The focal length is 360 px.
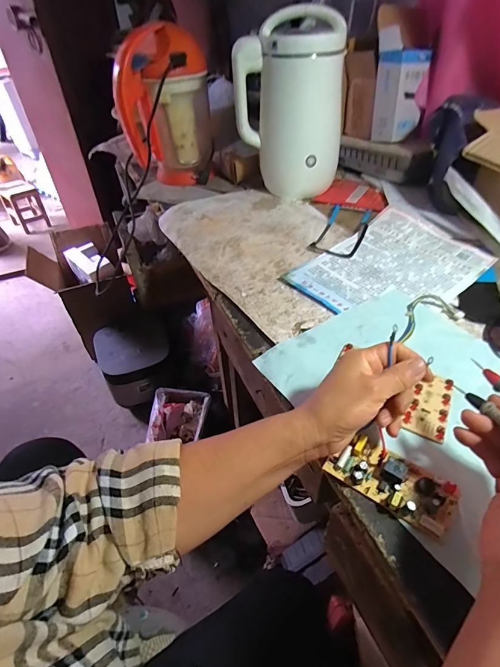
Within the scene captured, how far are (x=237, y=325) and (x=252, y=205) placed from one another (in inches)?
14.87

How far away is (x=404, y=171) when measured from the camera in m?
0.77

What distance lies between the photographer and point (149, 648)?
1.654 feet

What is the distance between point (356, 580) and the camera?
375 millimetres

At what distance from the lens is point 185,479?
0.29 metres

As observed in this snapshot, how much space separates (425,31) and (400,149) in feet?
0.95

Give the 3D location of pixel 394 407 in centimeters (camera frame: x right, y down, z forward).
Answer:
(12.9, 6.6, 31.3)

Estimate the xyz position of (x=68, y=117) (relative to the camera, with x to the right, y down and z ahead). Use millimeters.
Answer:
(-751, -897, 1521)

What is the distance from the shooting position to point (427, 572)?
269mm

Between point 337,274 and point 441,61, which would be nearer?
point 337,274

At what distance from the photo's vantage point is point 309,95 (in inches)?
26.21

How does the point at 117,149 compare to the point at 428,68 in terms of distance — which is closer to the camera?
the point at 428,68

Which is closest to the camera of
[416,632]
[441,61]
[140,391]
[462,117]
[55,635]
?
[55,635]

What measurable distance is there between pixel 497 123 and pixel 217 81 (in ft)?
2.99

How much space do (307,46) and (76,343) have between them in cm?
145.2

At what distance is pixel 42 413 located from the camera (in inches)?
54.14

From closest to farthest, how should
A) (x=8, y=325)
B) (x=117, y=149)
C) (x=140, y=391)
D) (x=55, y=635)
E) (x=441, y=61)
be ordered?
(x=55, y=635) → (x=441, y=61) → (x=117, y=149) → (x=140, y=391) → (x=8, y=325)

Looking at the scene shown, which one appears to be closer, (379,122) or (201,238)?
(201,238)

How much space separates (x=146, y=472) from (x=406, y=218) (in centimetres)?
59.6

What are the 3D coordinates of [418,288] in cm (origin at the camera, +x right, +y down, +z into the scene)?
(25.2, -6.6, 52.5)

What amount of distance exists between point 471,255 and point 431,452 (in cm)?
37.7

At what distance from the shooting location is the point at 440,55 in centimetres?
71.0

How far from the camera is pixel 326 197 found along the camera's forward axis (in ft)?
2.63
